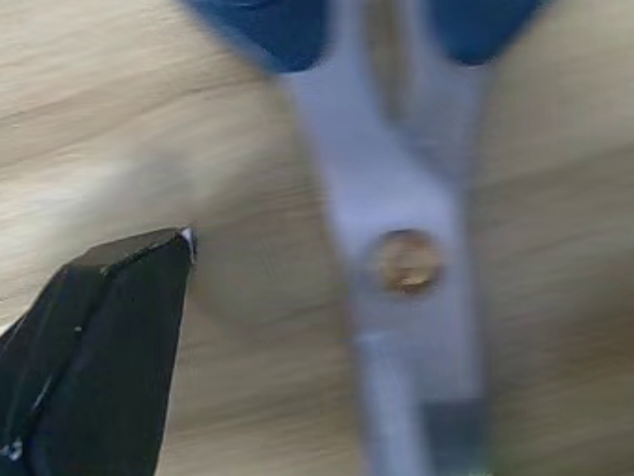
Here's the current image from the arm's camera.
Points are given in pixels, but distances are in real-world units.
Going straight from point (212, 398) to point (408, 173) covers 1.7 in.
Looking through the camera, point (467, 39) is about 4.1 in away.
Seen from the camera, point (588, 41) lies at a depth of 4.3 in.
